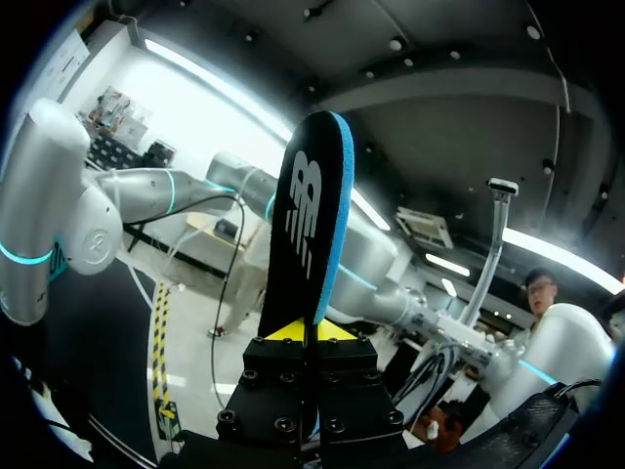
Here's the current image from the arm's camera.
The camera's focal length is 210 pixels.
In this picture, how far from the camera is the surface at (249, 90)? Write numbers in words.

seven feet

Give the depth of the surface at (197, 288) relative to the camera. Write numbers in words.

eight feet

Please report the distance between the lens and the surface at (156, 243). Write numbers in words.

eight feet

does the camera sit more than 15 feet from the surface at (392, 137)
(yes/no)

no

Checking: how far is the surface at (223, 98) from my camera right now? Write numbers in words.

eight feet

